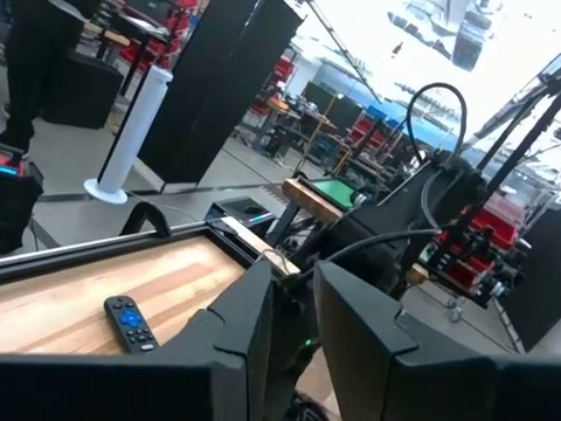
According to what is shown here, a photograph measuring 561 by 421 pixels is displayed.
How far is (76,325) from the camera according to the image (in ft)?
1.435

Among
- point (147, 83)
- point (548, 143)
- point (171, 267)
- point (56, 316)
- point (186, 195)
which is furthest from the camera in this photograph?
point (548, 143)

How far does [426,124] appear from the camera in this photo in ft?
16.076

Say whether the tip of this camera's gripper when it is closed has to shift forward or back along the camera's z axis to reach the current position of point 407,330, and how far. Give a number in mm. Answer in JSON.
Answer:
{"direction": "back", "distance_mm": 43}

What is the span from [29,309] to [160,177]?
9.662ft

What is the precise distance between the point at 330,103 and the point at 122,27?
2691 millimetres

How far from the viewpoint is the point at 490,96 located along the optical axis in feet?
14.725

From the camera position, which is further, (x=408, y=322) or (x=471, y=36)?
(x=471, y=36)

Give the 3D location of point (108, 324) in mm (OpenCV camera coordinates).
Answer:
(-218, 144, 466)

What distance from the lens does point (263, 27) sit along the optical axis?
2.931 meters

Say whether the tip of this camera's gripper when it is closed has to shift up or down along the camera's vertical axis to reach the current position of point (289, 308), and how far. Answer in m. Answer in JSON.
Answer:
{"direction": "down", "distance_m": 0.056}

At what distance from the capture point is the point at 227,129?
335.9 centimetres

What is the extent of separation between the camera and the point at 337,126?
5.037m

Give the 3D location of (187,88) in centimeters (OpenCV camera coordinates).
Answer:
(-74.1, -97.1, 298.2)

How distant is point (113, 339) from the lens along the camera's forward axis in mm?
449

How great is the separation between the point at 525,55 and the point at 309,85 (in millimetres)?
2456

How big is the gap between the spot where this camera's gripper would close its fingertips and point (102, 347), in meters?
0.411

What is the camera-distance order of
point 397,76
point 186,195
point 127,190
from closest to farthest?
point 127,190 → point 186,195 → point 397,76

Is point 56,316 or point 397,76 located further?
point 397,76

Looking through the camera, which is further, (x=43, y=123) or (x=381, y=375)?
(x=43, y=123)

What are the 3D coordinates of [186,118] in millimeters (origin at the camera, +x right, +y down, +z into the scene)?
(-762, -740, 3026)

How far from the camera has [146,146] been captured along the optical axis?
3.204m

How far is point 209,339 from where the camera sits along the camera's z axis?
61 mm

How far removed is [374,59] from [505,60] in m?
1.458

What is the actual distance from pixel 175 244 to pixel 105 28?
347.3cm

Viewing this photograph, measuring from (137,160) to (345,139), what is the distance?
2.676 metres

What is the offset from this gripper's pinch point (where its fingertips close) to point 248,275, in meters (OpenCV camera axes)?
(-0.013, -0.004, -0.017)
